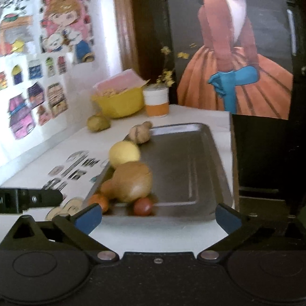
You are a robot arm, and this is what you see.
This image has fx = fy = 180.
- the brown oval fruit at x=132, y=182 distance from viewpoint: 21.8 centimetres
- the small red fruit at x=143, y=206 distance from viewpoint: 20.8 centimetres
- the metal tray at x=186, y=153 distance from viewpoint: 33.9 centimetres
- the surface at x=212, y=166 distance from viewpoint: 27.2 centimetres
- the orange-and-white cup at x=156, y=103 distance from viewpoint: 55.3 centimetres
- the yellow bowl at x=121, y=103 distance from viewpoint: 56.2 centimetres
